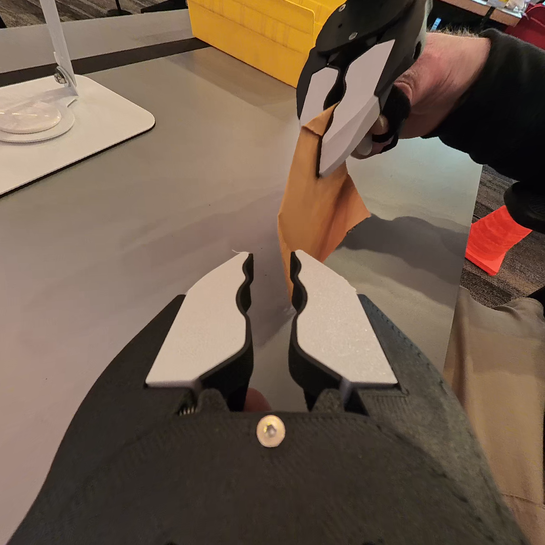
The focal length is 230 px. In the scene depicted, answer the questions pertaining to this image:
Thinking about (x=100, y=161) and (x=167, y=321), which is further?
(x=100, y=161)

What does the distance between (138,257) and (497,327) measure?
37.7cm

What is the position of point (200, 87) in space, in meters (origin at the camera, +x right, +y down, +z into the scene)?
(-0.118, -0.304, 0.376)

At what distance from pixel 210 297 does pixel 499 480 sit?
253mm

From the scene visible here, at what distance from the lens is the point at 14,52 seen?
13.10 inches

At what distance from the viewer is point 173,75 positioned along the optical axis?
1.247 feet

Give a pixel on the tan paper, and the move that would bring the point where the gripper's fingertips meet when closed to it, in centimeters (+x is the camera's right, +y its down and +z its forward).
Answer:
[317,206], offset (3.3, -3.9, 2.8)

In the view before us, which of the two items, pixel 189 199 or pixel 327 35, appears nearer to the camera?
pixel 327 35

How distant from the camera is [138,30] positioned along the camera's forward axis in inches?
17.65

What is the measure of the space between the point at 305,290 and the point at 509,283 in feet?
5.85

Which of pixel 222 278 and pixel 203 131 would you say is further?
pixel 203 131

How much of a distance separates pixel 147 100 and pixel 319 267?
388 millimetres

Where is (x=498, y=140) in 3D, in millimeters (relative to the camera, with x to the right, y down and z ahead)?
(218, -127, 221)

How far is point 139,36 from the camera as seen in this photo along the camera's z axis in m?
0.43

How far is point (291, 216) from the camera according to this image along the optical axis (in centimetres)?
15.3

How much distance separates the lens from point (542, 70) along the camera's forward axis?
190 mm

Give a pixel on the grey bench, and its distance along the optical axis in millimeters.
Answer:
[176, 206], 238 millimeters

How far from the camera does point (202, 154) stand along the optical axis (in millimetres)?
288

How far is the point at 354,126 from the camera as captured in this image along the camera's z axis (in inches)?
5.93
